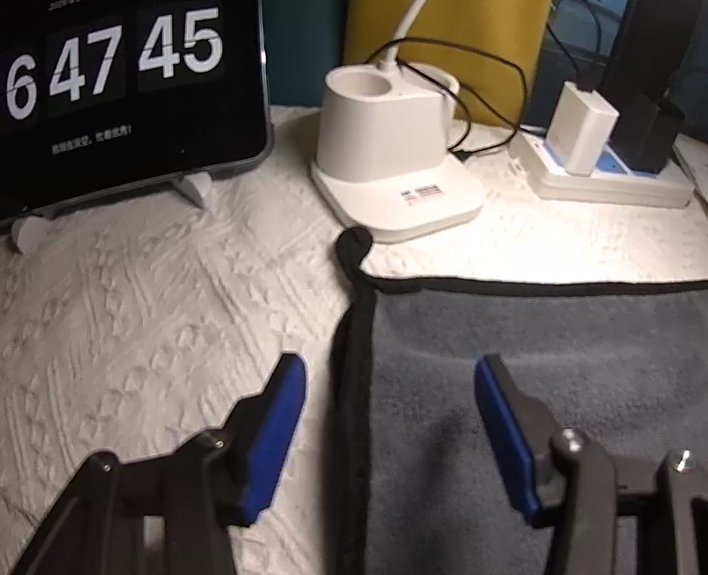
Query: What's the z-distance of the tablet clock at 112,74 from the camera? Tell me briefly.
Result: I'd say 7.7 in.
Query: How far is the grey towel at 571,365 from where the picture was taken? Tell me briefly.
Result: 6.3 in from the camera.
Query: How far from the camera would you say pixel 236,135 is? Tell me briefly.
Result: I'd say 9.5 in.
